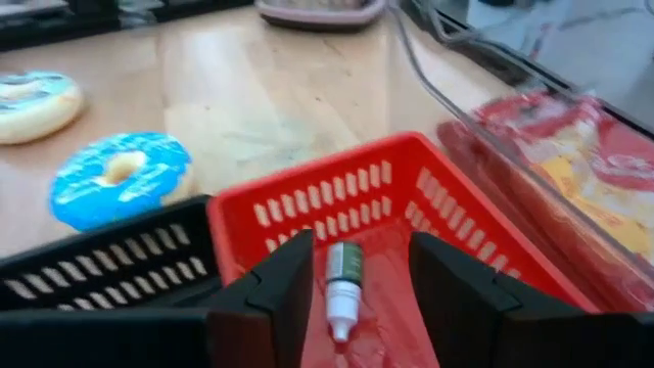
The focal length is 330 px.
A string stretched from the red basket at (388, 194) to the small dropper bottle at (343, 275) would measure 55 mm.
The real-world distance between the surface at (384, 131) and the surface at (613, 224) is approximately 159 mm.
From the lens, the surface at (8, 59) is about 380 mm away.
